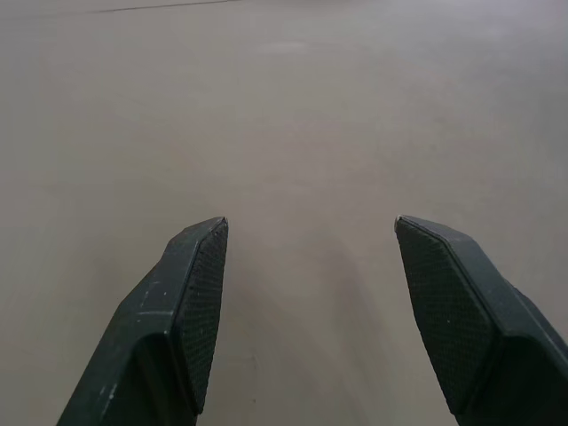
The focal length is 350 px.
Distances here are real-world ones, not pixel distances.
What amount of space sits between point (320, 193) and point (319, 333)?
0.195ft

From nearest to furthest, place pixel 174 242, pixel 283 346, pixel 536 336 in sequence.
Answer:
pixel 536 336, pixel 174 242, pixel 283 346

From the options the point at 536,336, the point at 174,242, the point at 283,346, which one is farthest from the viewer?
the point at 283,346

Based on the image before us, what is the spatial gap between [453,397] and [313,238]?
7.1 centimetres

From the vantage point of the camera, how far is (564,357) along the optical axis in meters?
0.053

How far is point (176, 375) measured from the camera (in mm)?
61

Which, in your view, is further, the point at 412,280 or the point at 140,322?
the point at 412,280

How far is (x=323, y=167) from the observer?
6.14 inches

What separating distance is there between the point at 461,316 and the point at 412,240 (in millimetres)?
26

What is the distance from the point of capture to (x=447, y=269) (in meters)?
0.070

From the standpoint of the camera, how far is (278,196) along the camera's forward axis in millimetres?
141

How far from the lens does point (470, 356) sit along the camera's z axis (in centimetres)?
6.2

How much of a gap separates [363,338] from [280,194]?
64 millimetres

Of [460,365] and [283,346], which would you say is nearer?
[460,365]

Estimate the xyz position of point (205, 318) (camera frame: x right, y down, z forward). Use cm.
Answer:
(-1.6, 2.2, 7.3)

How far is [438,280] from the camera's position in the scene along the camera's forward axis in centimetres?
7.4

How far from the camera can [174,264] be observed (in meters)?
0.069

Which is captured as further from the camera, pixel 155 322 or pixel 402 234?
pixel 402 234

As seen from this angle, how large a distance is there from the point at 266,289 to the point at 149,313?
5.7 cm

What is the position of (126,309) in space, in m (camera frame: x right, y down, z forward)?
(-0.028, 0.017, 0.063)

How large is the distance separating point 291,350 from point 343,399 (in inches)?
0.77

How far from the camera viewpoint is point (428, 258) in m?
0.078

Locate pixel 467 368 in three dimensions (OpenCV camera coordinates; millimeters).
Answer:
(33, 28, 63)
